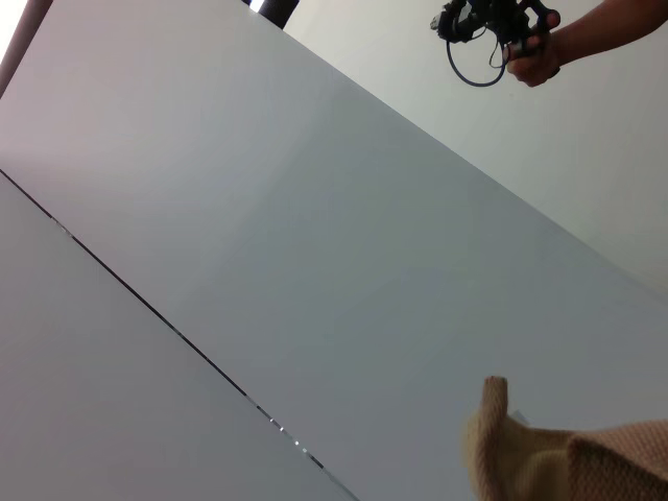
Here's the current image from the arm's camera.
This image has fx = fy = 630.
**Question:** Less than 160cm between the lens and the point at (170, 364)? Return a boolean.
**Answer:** True

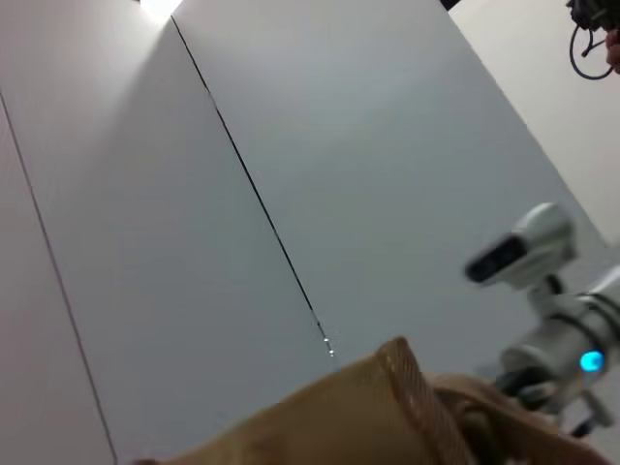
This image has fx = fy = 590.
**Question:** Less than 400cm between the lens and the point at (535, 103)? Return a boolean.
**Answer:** True

